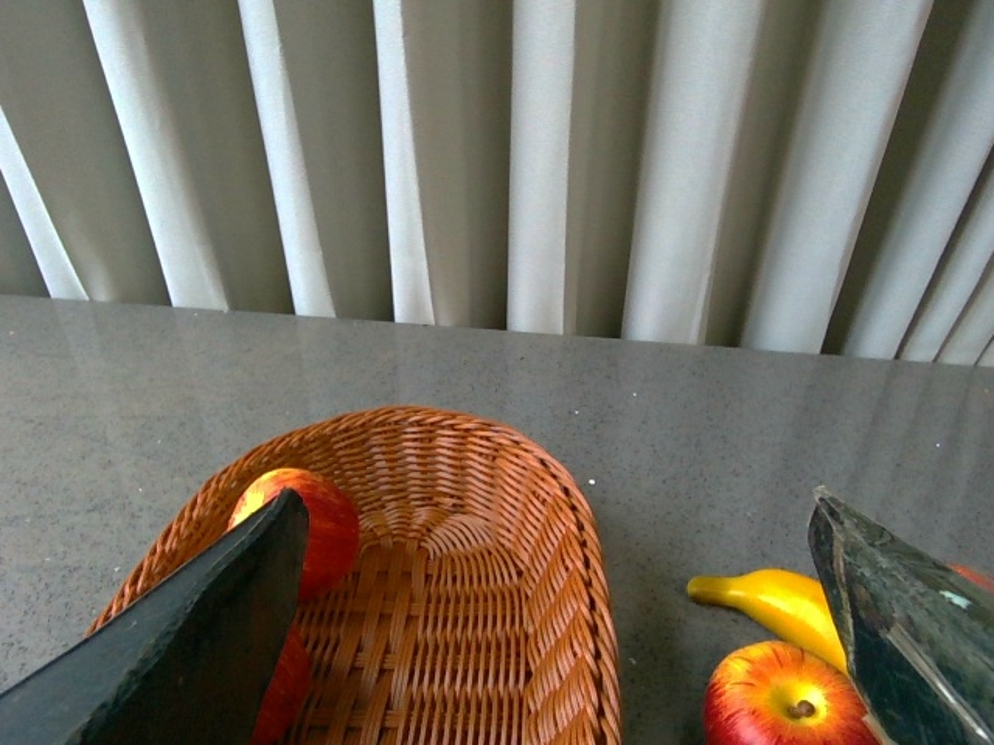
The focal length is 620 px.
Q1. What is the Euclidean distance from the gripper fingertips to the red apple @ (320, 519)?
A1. 25.2cm

